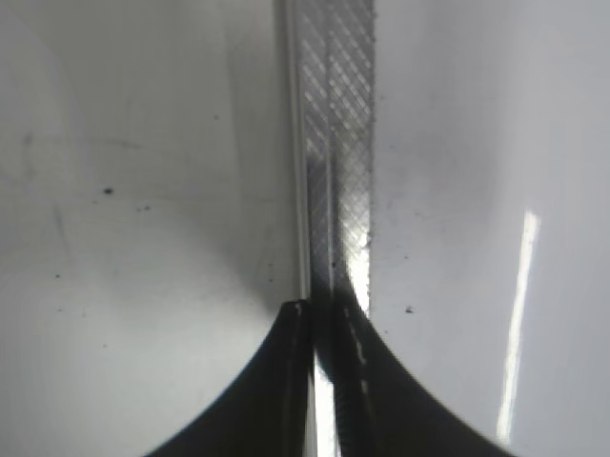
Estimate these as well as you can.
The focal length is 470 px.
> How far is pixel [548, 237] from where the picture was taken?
11.8 centimetres.
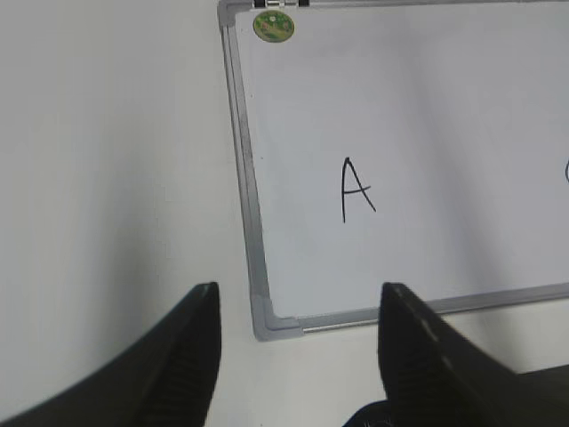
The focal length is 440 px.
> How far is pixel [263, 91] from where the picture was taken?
54.6 centimetres.
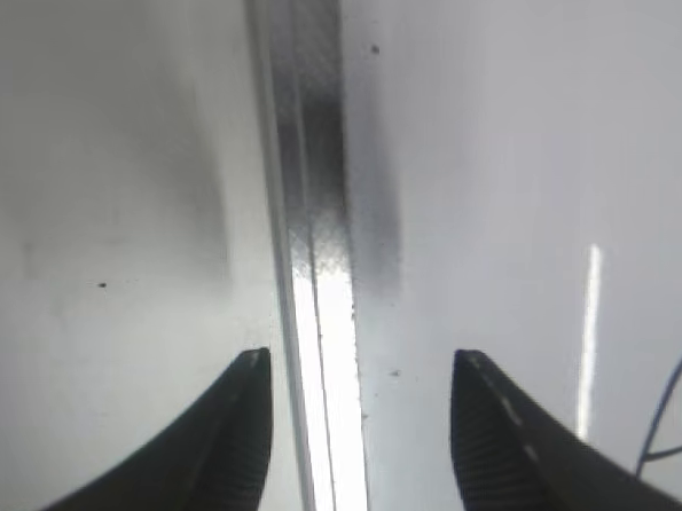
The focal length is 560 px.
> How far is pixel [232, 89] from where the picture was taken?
13.6 centimetres.
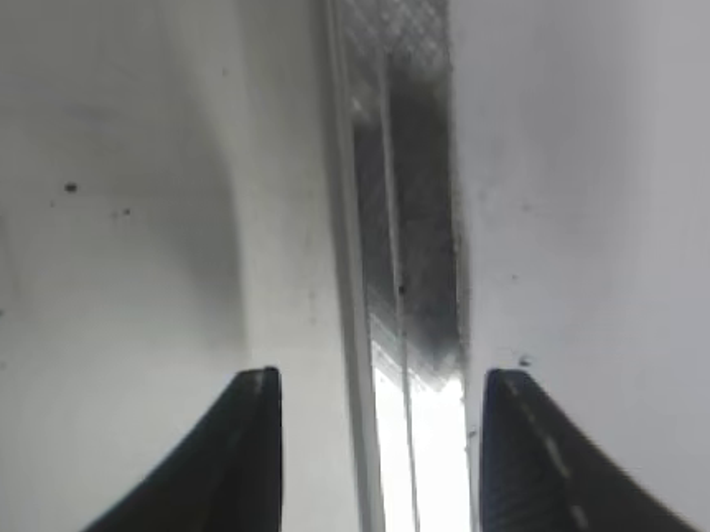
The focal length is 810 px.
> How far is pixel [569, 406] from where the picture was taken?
14.9 centimetres.
